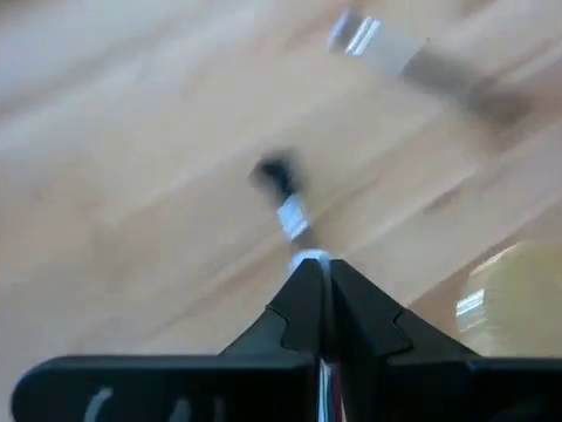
**Along the viewing direction, how far away is the point at (505, 285) (cm)? Tell me briefly.**
Around 22.5 centimeters.

**Along the viewing direction, how far away is the point at (20, 183) (cm)? Tell me briefly.**
Around 22.6 centimeters.

**Along the viewing direction, how far away is the point at (548, 118) (cm)? Tell me briefly.**
Around 24.6 centimeters.

**Along the viewing direction, how far away is the point at (454, 265) (cm)? Tell me briefly.**
Around 22.7 centimeters.

**Along the viewing direction, how far away is the point at (213, 69) (cm)? Tell me briefly.**
Around 24.3 centimeters.

**Along the viewing direction, how far away is the point at (439, 167) (cm)? Tell me briefly.**
Around 23.7 centimeters.

**Tell me how far into the scene the point at (457, 99) sits, measured from the camera. [cm] Tell me briefly.**
It's roughly 24.5 centimeters from the lens.

